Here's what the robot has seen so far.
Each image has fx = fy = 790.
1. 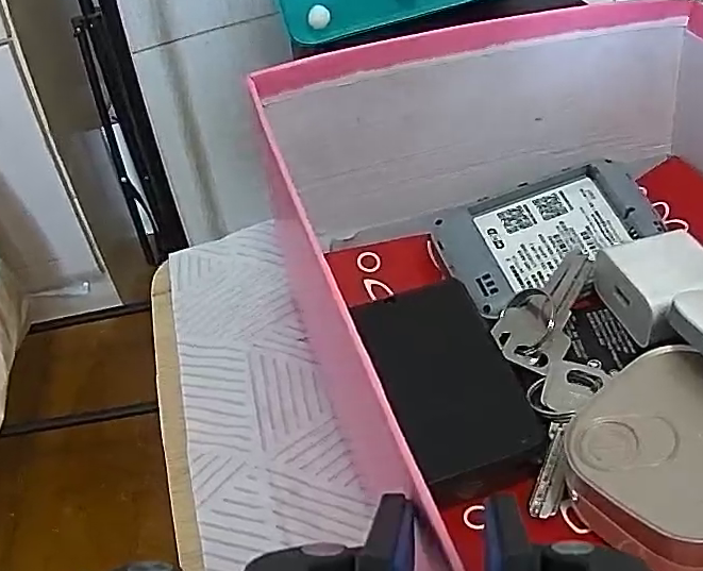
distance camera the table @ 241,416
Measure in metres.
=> 0.312 meters.
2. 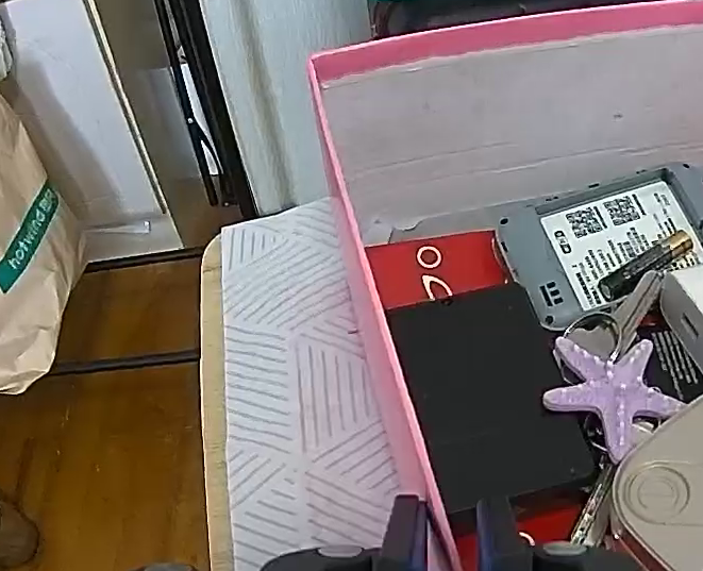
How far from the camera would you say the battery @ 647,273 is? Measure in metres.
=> 0.294 meters.
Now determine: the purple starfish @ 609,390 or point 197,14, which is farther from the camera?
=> Point 197,14.
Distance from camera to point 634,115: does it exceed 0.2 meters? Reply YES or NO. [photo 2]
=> YES.
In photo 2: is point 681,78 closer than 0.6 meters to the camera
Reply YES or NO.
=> YES.
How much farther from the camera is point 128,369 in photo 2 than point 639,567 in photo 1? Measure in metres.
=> 1.095 meters.
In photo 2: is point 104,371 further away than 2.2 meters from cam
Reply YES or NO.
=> NO.
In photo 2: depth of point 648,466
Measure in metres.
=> 0.231 meters.
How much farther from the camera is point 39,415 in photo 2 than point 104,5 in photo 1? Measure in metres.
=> 0.246 meters.
